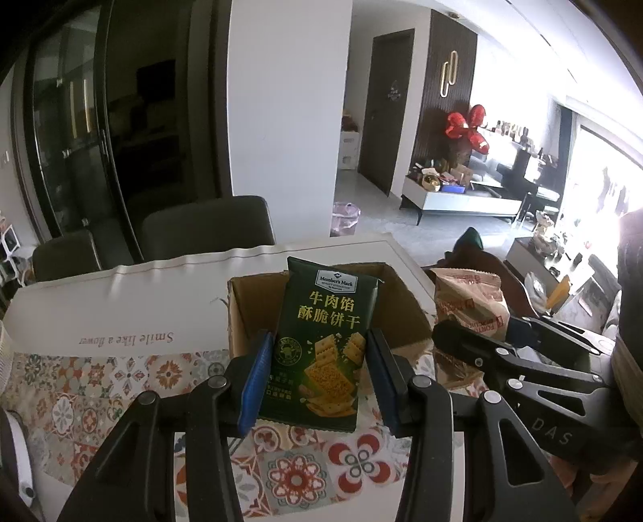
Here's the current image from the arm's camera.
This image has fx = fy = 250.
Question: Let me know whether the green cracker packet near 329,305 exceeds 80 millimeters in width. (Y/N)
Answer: N.

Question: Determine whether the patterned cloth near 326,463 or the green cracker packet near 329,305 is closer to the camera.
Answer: The green cracker packet.

